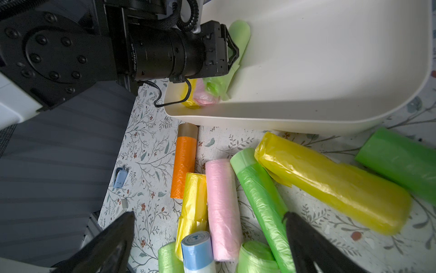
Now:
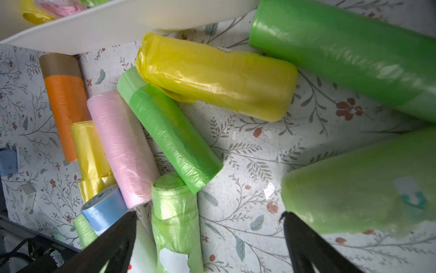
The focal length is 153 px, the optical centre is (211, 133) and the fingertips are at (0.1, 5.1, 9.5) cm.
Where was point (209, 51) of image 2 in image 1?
[319, 158]
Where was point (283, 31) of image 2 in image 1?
[395, 162]
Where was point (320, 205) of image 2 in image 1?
out of view
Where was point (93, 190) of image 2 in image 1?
[187, 229]
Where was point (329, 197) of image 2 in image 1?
out of view
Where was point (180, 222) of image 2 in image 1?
out of view
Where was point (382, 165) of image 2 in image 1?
out of view
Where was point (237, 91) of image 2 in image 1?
[346, 197]
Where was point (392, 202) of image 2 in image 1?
out of view
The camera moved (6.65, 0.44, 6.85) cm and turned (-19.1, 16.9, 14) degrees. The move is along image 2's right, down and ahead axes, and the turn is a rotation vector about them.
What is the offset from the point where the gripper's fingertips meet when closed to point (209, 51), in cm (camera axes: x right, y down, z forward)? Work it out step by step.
In image 1: (319, 158)
Lens distortion: small
Without the rotation = (319, 158) rotated by (19.1, -16.9, -14) degrees = (260, 88)
Disparity in x = 260 - 209 = 51 px
Pixels from centre = 260 - 211 = 49 px
Depth = (focal length * move right - pixels from centre * move ahead) / disparity = (153 * 6.65 - 49 * 6.85) / 51 = (1017.45 - 335.65) / 51 = 681.8 / 51 = 13.4 cm
Right of the camera ~ -0.2 cm
Down from the camera ~ -6.7 cm
Offset = (right, down, depth) - fingertips = (-0.2, -6.7, 13.4) - (0.1, 5.1, 9.5) = (-0.3, -11.8, 3.9) cm
If I closed now, would that point be between the fingertips? no
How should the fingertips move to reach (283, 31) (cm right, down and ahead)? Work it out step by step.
In image 1: (395, 162)
Lens distortion: small, but non-square pixels can throw off triangulation
Depth by eye ~ 11.7 cm
Right of the camera ~ 5.6 cm
Down from the camera ~ -7.3 cm
Offset = (right, down, depth) - fingertips = (5.6, -7.3, 11.7) - (0.1, 5.1, 9.5) = (5.5, -12.4, 2.2) cm
If I closed now, would that point be between the fingertips? no
